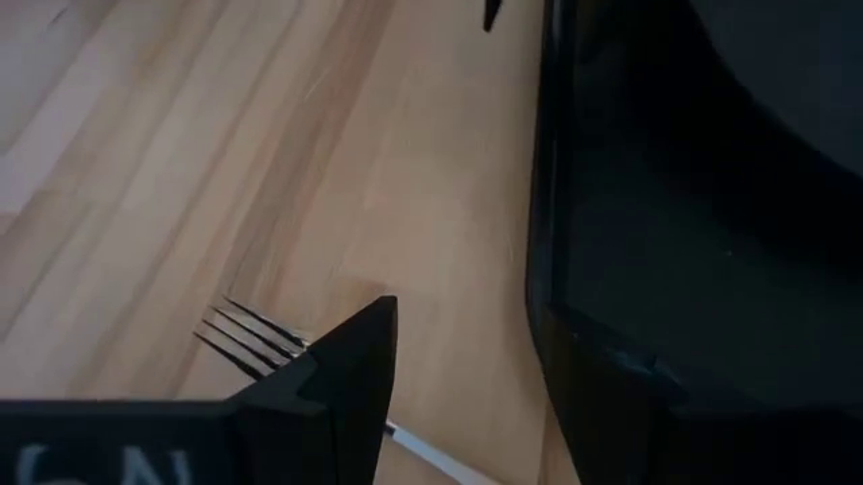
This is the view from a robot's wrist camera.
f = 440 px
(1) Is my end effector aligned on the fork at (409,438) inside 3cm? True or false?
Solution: false
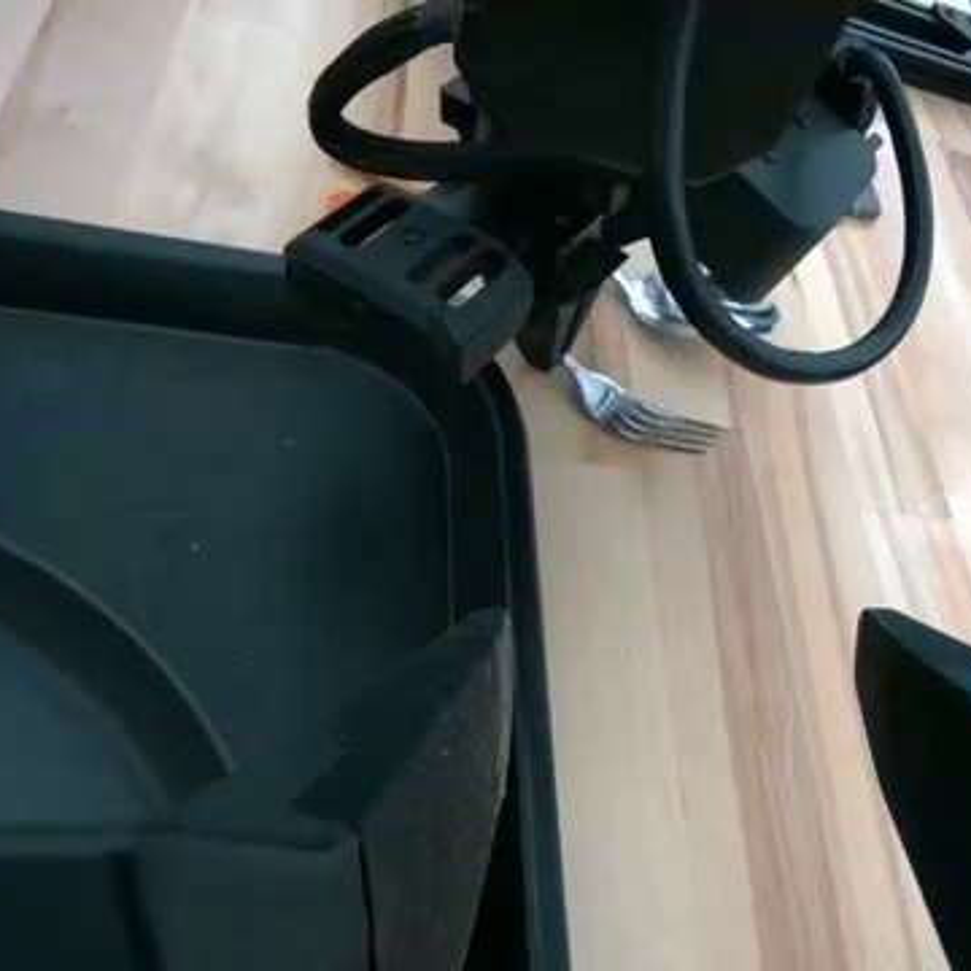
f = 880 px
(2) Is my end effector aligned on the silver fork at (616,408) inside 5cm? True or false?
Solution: true
